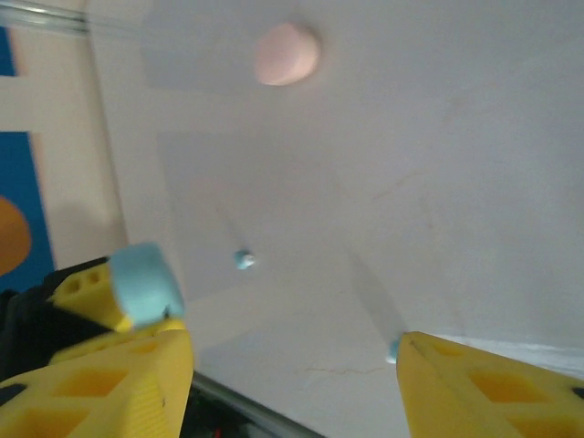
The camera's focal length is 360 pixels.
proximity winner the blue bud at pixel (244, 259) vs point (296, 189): Point (296, 189)
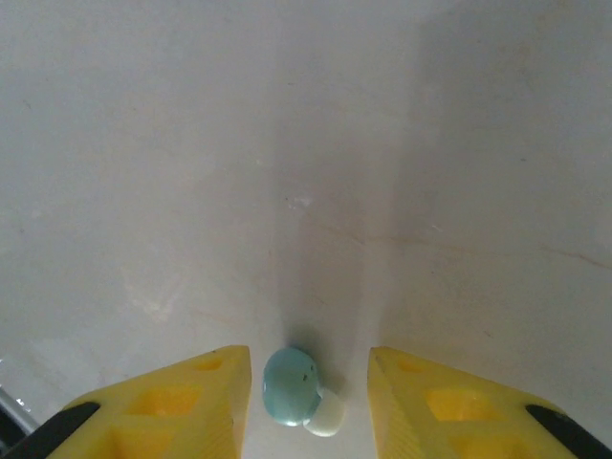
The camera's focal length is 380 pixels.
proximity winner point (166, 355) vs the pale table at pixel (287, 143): The pale table at pixel (287, 143)
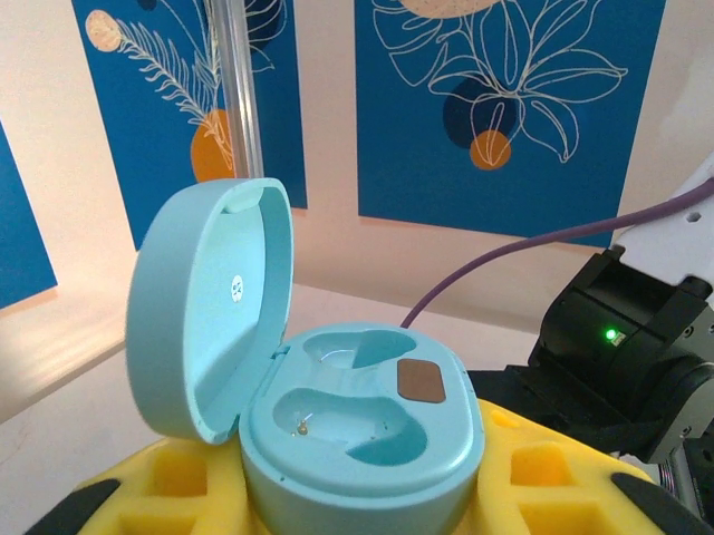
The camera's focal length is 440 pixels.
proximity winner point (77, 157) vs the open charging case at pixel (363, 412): The open charging case at pixel (363, 412)
